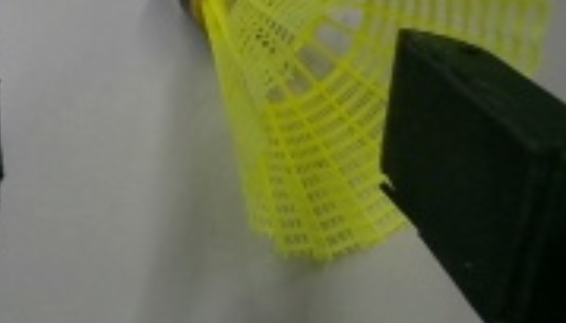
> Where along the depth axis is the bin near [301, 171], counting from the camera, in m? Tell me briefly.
I can't tell, because I don't see any bin.
> does the camera sit more than 0.3 m from point [339, 118]
no
> Kindly provide the distance between point [289, 229] and the shuttlecock near [339, 71]. (in m) Use a full sentence.
The distance from point [289, 229] to the shuttlecock near [339, 71] is 0.039 m.
> Please tell me the depth of point [222, 4] as seen from the camera. (in m) Tell me briefly.
Point [222, 4] is at a depth of 0.142 m.
